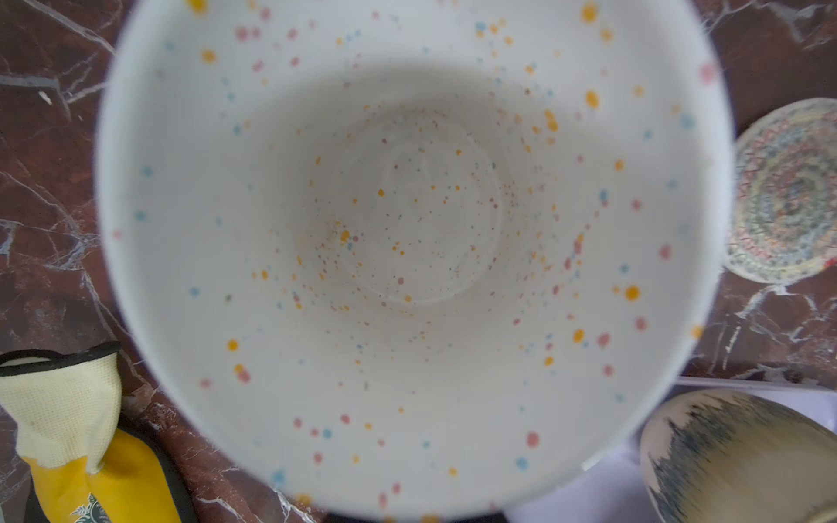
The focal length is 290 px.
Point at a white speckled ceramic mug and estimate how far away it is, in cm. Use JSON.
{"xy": [414, 198], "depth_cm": 12.6}
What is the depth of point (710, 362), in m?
0.213
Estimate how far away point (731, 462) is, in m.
0.153
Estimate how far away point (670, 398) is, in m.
0.211
